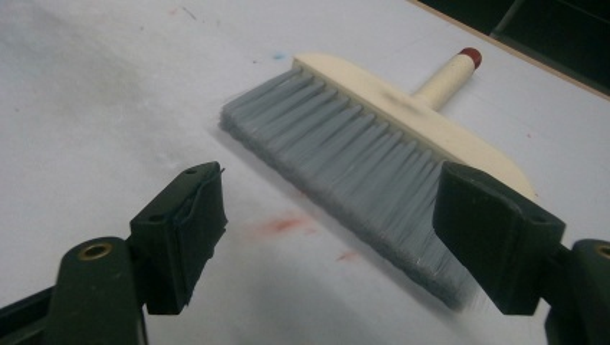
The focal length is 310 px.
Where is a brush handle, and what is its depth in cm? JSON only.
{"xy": [435, 92], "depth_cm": 22.2}
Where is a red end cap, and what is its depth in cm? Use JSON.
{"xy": [471, 52], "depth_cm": 27.6}
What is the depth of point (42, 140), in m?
0.144
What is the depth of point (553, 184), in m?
0.214
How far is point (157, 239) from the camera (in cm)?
6.5
